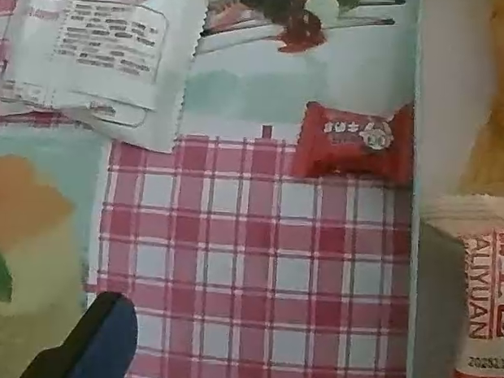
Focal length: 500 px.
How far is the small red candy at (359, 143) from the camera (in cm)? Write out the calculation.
Real size ≈ 4.1 cm
Edges: (298, 142), (412, 144)
Size in the image = sqrt((412 - 298)^2 + (144 - 142)^2) = 114 px
Depth = focal length * real size / size in the image = 500 * 4.1 / 114 = 18.0 cm
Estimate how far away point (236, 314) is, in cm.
17.2
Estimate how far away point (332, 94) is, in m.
0.189
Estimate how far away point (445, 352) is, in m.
0.141
